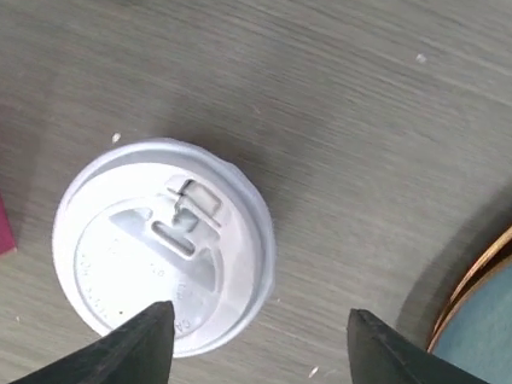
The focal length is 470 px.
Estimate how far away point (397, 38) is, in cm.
24.9
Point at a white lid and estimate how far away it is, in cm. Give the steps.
Location: (149, 232)
Endpoints: (58, 211), (266, 296)
Span in pixels = √((266 - 58)² + (296 - 211)²) = 225 px
Real span ≈ 8.6 cm
Distance from the camera = focal length × real span / span in pixels = 470 × 8.6 / 225 = 18.0 cm
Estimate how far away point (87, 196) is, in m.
0.174
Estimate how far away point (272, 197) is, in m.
0.275
